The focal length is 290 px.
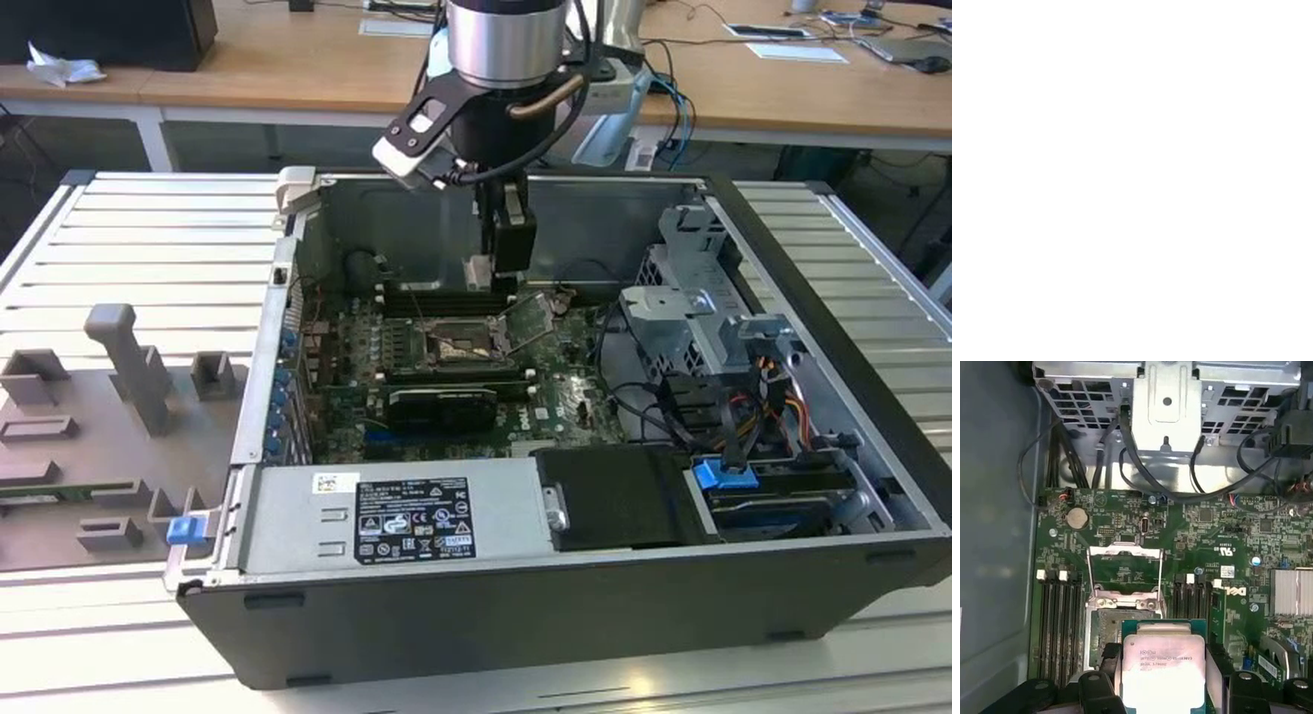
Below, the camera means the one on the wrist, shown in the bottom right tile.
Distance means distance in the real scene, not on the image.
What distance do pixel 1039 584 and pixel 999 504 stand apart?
9.2 centimetres

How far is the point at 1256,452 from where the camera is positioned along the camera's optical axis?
11.65 inches

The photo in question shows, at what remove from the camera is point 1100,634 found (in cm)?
27.2

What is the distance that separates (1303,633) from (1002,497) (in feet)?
0.95

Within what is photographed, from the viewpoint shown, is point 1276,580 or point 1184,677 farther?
point 1276,580

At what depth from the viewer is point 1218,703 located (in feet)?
0.38

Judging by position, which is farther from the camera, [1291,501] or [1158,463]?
[1158,463]

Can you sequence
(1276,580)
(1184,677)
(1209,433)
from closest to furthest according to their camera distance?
(1184,677), (1276,580), (1209,433)

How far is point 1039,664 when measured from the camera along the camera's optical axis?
272mm

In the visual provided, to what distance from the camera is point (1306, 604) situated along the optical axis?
0.845 ft

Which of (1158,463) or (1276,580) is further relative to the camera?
(1158,463)

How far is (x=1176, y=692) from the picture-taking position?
0.15 m

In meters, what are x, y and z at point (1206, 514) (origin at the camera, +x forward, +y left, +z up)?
(0.279, -0.067, 0.022)

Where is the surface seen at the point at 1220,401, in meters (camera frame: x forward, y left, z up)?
(0.232, -0.068, 0.109)

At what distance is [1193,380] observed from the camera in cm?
20.5

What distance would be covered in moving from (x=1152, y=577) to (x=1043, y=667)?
133mm

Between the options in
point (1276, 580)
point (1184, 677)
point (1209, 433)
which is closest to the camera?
point (1184, 677)

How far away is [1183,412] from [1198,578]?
137mm

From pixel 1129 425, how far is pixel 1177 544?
0.381 feet

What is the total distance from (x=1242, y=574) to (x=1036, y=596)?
197 millimetres

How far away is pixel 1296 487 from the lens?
269 mm

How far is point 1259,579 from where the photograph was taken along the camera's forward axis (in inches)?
10.70

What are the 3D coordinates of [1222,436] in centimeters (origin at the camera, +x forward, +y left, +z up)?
(29.5, -8.8, 10.3)
